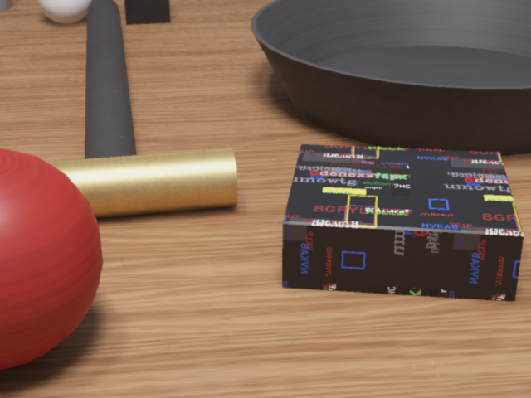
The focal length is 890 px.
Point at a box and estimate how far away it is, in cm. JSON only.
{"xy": [401, 223], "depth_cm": 33.1}
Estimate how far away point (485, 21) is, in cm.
62.2
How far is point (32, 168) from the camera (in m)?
0.286
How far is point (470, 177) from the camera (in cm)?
36.8
